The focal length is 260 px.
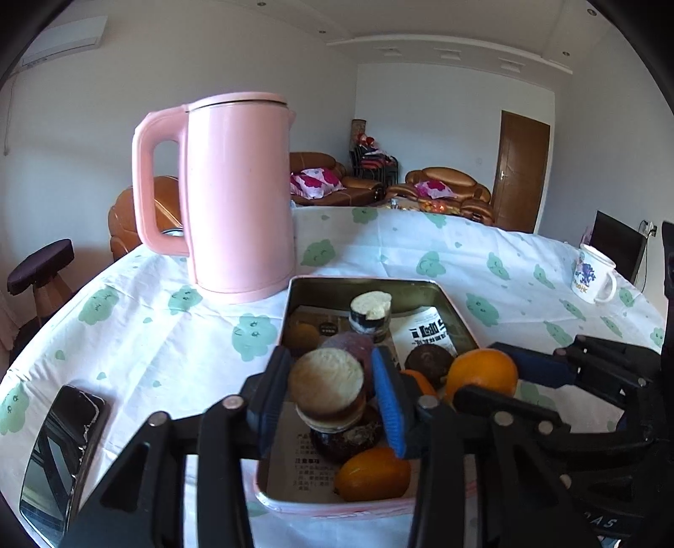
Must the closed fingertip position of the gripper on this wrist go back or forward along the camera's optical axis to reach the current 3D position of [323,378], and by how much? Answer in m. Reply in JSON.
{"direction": "back", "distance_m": 0.024}

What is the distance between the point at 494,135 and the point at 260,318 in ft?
14.952

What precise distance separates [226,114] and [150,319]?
23.2cm

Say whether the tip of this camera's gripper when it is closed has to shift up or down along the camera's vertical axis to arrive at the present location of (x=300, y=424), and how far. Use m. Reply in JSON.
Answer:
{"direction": "down", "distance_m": 0.058}

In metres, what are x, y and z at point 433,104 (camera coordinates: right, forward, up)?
(1.731, 3.219, 3.061)

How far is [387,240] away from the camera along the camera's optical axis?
1.321ft

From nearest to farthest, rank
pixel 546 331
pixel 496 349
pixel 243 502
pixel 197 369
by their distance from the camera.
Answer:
pixel 243 502 < pixel 496 349 < pixel 197 369 < pixel 546 331

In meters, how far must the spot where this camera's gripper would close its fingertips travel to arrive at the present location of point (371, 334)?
0.102

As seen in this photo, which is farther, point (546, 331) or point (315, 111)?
point (315, 111)

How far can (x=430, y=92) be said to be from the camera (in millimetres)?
3142

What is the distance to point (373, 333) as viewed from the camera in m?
0.225

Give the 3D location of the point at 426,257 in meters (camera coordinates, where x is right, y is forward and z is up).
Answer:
(0.157, 0.395, 0.050)

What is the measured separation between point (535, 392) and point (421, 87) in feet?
15.741

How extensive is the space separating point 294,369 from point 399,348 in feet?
0.471

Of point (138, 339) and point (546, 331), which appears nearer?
point (138, 339)

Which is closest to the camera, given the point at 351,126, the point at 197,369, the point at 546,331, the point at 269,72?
the point at 197,369

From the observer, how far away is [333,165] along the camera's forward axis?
136.61 inches

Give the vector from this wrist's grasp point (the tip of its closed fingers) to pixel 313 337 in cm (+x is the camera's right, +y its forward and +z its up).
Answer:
(-1.3, 8.2, -0.6)

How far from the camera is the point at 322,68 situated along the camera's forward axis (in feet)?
9.423

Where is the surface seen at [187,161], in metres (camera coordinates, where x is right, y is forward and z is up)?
(-0.144, 0.210, 0.129)

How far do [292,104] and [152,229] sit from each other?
3492mm

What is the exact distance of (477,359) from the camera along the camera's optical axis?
11.0cm

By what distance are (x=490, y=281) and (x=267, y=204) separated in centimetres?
34.7

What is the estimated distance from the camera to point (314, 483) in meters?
0.120

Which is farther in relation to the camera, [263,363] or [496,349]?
[263,363]

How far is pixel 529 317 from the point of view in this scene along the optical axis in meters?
0.272

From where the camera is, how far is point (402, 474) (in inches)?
4.02
